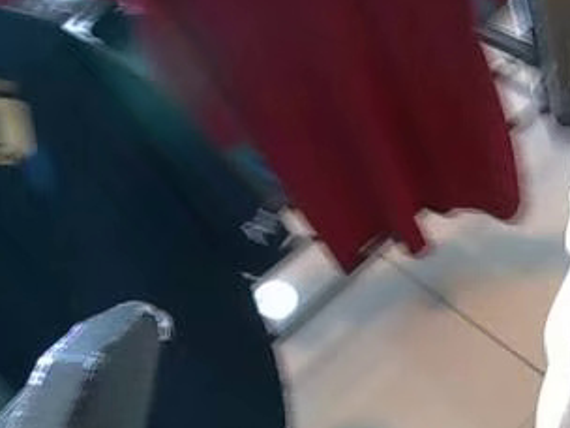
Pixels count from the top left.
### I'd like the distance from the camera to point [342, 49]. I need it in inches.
Depth: 34.6 inches.

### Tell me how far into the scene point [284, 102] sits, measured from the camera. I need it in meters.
Roughly 0.922 meters.

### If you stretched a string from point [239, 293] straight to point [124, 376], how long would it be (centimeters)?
roughly 70.8 centimeters

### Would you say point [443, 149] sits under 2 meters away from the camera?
Yes.

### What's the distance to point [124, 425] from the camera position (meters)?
About 0.091 meters from the camera.

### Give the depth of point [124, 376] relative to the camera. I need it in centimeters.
Looks like 9.3 centimeters.

